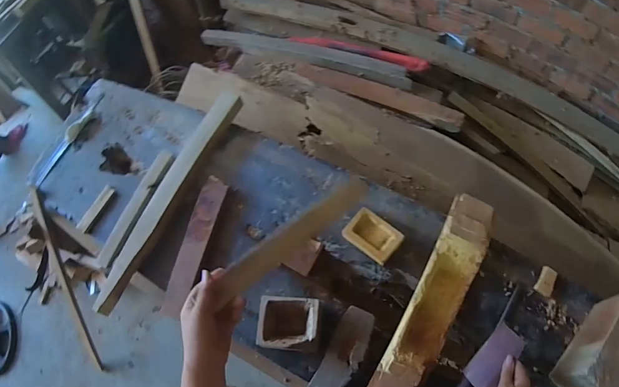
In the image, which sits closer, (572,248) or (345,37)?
(572,248)

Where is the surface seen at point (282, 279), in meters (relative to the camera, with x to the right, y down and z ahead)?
(-0.049, 0.157, 0.689)

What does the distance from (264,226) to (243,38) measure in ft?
2.92

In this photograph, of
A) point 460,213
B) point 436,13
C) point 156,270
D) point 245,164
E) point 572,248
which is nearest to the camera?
point 460,213

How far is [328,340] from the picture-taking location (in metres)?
0.61

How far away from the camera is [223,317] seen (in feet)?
1.49

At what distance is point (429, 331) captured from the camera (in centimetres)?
58.9

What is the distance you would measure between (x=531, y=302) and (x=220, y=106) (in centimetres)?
76.2

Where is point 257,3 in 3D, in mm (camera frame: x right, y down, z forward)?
(-200, -760, 1385)

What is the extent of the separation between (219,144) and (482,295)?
2.063 feet

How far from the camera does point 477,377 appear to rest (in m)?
0.52

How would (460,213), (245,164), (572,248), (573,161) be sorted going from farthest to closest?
(573,161)
(572,248)
(245,164)
(460,213)

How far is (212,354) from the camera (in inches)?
16.45

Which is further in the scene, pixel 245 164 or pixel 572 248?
pixel 572 248

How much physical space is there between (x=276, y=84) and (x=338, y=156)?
13.89 inches

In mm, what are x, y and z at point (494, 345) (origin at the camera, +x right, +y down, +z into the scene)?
(293, 229, 516)

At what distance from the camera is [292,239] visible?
52.6cm

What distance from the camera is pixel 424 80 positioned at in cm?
129.3

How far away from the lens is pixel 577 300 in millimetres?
599

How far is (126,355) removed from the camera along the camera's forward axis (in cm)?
128.9

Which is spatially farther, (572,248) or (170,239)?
(572,248)

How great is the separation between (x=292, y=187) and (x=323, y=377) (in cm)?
37.9

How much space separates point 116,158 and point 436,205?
2.936 ft
